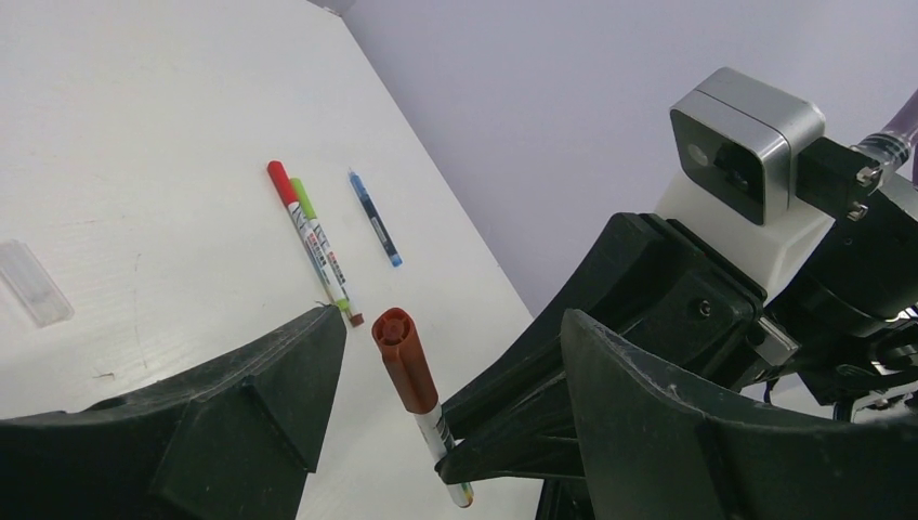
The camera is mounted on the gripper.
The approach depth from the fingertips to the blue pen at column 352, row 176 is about 31.5 centimetres.
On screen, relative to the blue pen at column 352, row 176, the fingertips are lower.
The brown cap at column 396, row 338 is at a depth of 13.0 centimetres.
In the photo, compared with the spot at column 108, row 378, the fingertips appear higher.
